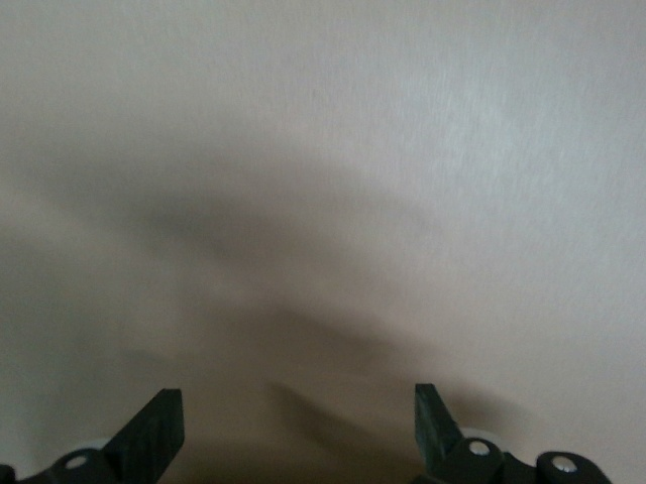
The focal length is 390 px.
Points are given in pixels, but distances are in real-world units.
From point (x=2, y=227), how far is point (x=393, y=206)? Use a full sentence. The estimated distance from point (x=393, y=206) to point (x=2, y=227) is 18.4 centimeters.
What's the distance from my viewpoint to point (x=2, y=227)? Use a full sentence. From where the picture was taken, point (x=2, y=227) is about 18.5 centimeters away.
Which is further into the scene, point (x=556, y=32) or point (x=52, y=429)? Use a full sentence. In terms of distance to the camera, between point (x=556, y=32) and point (x=52, y=429) the larger belongs to point (x=52, y=429).
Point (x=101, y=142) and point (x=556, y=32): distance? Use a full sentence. Point (x=556, y=32) lies at a distance from point (x=101, y=142) of about 19.6 centimeters.
